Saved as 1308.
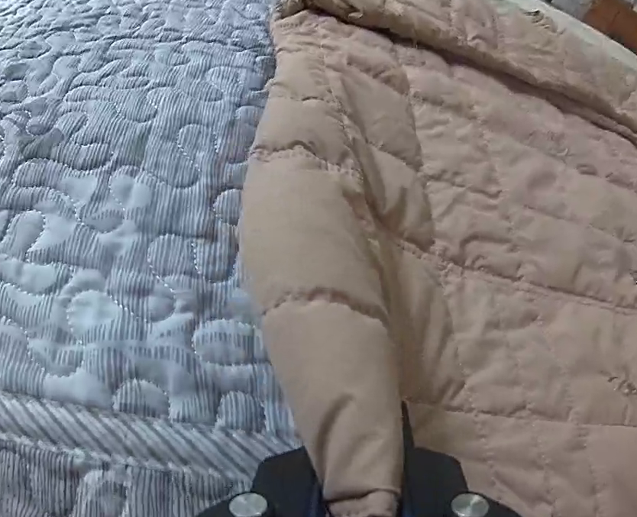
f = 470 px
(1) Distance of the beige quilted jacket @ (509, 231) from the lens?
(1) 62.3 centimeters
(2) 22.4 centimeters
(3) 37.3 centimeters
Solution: 2
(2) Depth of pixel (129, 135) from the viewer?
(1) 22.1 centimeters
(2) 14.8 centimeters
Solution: 1
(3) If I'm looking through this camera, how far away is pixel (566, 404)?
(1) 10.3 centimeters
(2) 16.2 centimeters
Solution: 2
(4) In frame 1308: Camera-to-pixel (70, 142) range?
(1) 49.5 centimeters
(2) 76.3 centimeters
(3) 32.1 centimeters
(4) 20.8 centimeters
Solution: 4
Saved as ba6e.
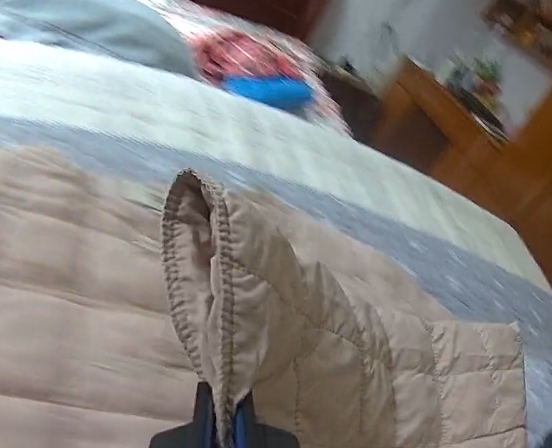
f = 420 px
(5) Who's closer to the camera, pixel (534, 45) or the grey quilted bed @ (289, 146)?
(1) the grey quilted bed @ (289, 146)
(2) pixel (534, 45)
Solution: 1
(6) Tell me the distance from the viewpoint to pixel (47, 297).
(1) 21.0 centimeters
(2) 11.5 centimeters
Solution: 1
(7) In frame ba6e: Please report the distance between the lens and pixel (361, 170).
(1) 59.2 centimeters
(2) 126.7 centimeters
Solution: 1
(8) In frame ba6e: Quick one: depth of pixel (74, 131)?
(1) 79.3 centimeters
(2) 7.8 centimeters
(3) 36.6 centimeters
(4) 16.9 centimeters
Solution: 3
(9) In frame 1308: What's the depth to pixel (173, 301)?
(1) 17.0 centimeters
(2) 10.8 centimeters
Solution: 1
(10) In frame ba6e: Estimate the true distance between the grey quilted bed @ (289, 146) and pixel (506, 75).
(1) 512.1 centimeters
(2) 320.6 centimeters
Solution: 2
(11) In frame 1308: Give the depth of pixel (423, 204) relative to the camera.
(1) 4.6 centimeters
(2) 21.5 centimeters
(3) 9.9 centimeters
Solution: 2
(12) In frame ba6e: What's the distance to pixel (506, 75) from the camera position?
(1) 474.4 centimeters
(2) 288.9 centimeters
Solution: 2
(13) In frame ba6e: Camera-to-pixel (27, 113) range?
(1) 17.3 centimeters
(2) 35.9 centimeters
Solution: 2
